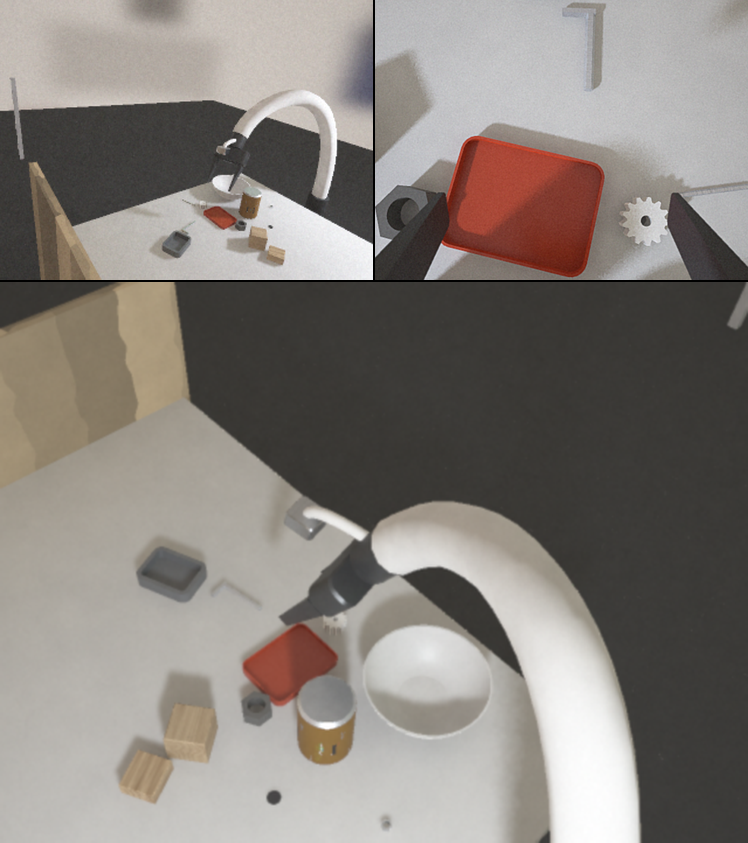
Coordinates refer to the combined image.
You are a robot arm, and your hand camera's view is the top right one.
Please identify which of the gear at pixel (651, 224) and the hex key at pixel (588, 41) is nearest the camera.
The gear
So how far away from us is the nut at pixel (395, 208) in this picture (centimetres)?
Approx. 25.2 centimeters
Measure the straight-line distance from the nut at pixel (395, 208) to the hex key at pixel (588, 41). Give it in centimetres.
Approx. 20.6 centimeters
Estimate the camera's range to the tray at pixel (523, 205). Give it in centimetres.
Approx. 25.8 centimeters
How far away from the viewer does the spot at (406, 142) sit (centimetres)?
Approx. 27.3 centimeters
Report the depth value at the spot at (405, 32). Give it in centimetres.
Approx. 29.2 centimeters
